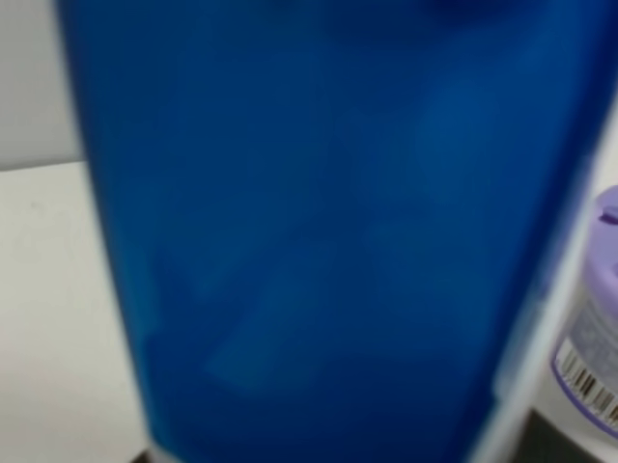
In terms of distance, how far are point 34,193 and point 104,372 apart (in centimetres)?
10.2

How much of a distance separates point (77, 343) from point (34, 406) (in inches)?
0.94

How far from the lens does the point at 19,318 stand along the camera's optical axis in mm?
197

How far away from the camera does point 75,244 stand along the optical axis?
8.88 inches

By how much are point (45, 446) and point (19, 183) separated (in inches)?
5.06

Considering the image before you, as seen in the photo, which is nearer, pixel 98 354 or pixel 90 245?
pixel 98 354

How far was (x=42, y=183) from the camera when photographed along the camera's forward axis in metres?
0.253

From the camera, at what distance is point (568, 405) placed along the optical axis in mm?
181

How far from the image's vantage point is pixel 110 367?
18.4 cm

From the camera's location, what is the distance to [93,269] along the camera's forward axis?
0.708 ft

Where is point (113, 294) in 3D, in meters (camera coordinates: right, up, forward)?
(-0.069, -0.024, 0.210)

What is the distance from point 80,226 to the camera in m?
0.233

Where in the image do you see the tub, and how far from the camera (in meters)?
[594,319], 0.158 meters

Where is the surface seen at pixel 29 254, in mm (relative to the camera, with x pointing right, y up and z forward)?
(-103, -10, 220)

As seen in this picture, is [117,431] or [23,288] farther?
[23,288]

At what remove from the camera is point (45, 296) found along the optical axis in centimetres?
20.5

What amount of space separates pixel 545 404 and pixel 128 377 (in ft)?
0.419
